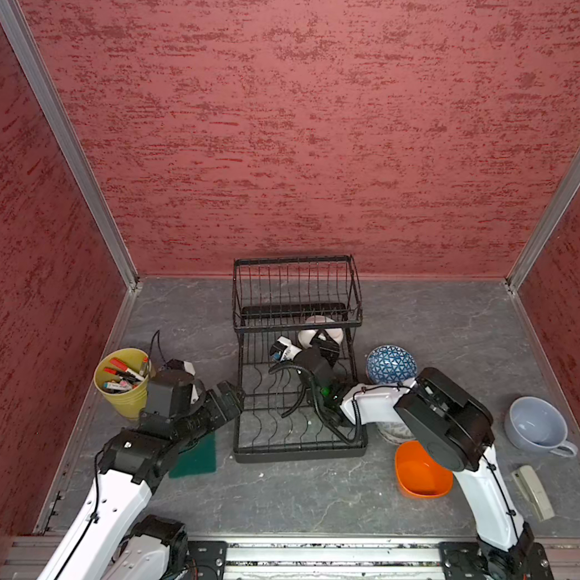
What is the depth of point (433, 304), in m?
1.188
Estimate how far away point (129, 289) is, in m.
1.274
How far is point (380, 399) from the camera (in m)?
0.654
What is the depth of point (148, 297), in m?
1.198
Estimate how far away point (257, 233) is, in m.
1.142
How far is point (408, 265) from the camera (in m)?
1.235
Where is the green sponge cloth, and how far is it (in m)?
(196, 459), 0.873 m
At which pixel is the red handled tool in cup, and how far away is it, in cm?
(127, 375), 90.3 cm
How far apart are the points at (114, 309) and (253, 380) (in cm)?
52.0
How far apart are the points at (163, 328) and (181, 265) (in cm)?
22.9
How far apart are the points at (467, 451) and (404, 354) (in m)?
0.422
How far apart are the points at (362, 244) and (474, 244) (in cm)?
32.8
